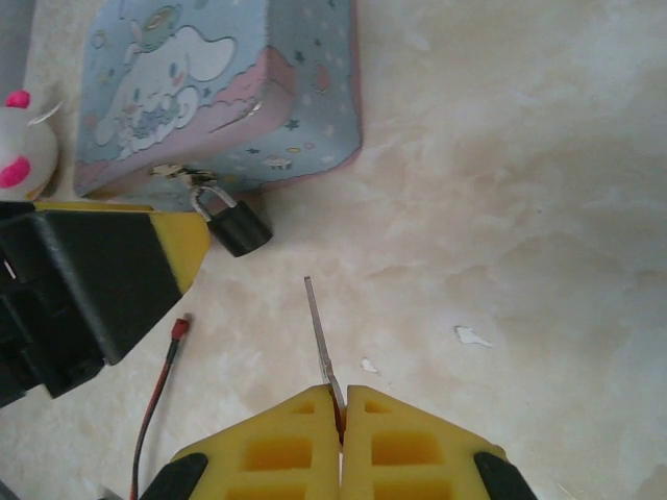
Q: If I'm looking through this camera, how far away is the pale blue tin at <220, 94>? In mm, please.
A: 177 mm.
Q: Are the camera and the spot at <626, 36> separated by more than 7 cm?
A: Yes.
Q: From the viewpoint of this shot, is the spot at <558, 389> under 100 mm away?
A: No.
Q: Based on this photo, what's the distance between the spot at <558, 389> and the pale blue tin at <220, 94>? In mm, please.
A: 181 mm.
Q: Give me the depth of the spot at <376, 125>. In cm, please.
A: 21.8 cm.
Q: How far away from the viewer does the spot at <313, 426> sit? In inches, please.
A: 2.8 in.
